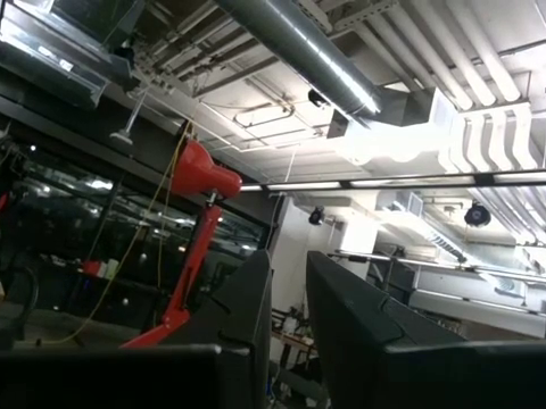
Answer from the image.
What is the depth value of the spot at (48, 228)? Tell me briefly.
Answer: Depth: 4.10 m.
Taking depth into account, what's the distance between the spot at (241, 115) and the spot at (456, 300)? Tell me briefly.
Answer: roughly 3.97 m
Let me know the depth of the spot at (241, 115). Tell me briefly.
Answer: Looks like 4.19 m.
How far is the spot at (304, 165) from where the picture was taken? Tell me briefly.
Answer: Approximately 4.73 m.
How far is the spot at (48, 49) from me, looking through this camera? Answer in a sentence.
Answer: I'd estimate 3.36 m.
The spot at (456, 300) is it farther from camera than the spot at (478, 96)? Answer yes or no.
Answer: Yes.
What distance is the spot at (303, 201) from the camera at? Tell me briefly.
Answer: About 5.61 m from the camera.
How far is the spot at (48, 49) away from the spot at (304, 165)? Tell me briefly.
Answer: Estimated: 3.02 m.
